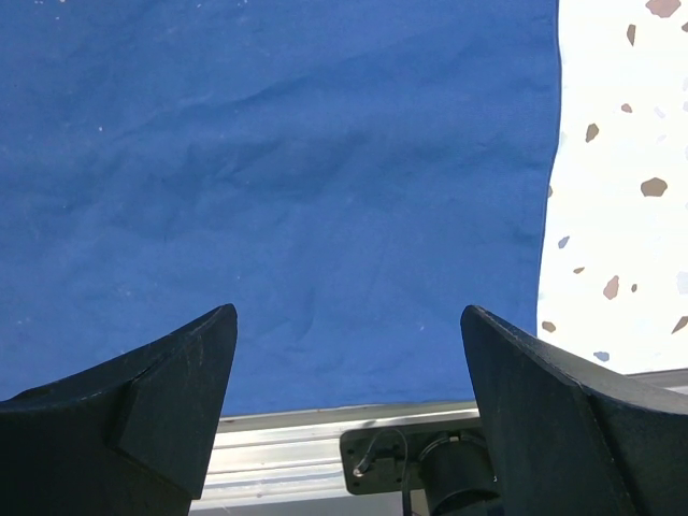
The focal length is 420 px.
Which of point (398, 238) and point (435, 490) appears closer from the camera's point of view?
point (398, 238)

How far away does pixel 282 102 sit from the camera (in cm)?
26.4

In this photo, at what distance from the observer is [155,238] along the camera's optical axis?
301 mm

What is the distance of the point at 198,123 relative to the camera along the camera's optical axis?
26.8cm

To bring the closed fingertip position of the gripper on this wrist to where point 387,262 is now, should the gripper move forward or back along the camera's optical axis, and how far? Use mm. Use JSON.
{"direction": "forward", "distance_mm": 162}

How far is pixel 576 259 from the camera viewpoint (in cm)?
32.0

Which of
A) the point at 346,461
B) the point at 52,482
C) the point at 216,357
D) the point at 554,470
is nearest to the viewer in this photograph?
the point at 52,482

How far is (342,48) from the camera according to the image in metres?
0.255

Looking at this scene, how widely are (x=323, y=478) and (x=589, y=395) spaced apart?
0.381 m

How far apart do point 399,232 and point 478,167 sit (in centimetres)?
6.9

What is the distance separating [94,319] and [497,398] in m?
0.322

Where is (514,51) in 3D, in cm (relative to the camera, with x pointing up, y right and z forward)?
(13.1, 9.9, 25.6)

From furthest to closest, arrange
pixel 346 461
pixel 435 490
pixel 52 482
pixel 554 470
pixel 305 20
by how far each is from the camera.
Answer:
pixel 346 461
pixel 435 490
pixel 305 20
pixel 554 470
pixel 52 482

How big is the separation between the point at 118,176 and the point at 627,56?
0.341 metres

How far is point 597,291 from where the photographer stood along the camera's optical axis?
0.331 meters

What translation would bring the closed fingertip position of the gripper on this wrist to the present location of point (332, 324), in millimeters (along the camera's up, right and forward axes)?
(-28, -14, 182)

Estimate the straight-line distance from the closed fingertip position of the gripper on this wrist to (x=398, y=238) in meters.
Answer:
0.163

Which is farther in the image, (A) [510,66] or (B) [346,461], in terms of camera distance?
(B) [346,461]

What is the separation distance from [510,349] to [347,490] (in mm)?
346

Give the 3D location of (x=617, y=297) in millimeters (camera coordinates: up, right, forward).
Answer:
(-26, 211, 333)

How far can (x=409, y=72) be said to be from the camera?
0.850 ft

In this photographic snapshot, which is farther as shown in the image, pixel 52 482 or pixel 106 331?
pixel 106 331

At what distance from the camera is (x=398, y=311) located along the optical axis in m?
0.327

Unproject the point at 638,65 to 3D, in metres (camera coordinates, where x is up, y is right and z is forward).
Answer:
(0.129, 0.184, 0.269)

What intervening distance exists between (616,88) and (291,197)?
22.6cm

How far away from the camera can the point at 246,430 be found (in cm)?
37.6

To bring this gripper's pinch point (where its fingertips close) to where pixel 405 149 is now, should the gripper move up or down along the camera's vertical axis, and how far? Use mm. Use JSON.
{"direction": "up", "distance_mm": 93}
